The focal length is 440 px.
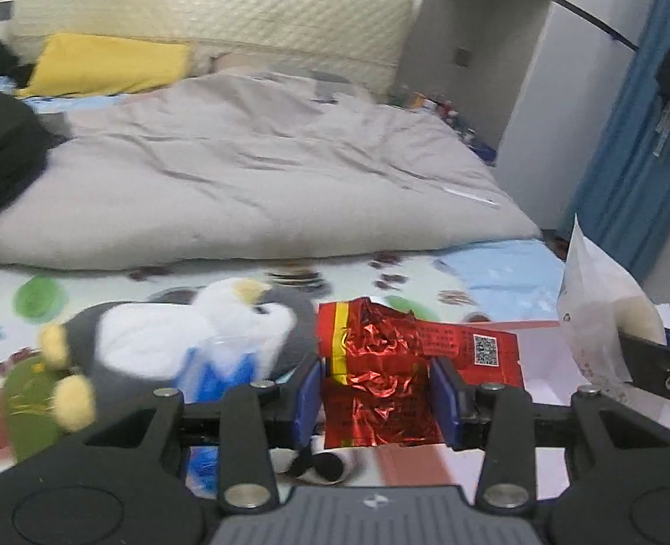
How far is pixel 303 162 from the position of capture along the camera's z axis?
2.972ft

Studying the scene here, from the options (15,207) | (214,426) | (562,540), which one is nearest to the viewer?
(562,540)

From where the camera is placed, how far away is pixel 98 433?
0.078 metres

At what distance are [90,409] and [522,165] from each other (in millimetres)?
2139

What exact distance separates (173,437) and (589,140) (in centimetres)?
254.2

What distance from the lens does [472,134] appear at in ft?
6.437

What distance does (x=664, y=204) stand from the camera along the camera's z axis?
1.778 metres

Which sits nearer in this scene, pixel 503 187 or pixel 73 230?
pixel 73 230

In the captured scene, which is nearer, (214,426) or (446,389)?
(214,426)

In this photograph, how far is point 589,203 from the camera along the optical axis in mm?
2210

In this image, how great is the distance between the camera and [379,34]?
180.1 centimetres

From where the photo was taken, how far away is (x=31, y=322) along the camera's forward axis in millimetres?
487

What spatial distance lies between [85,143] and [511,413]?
39.48 inches

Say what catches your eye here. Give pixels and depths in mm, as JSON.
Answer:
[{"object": "grey duvet", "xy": [239, 188], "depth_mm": 738}, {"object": "green plush", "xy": [33, 411], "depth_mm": 345}, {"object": "crinkled red foil packet", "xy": [379, 388], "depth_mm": 141}, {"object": "blue tissue pack", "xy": [215, 376], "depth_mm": 374}]

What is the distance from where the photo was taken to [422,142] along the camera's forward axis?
50.23 inches

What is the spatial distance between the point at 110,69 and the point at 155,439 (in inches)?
66.23

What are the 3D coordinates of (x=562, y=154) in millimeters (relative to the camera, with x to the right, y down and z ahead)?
(1200, -631, 2049)

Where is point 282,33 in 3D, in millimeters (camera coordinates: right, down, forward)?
(-246, -1020, 1681)
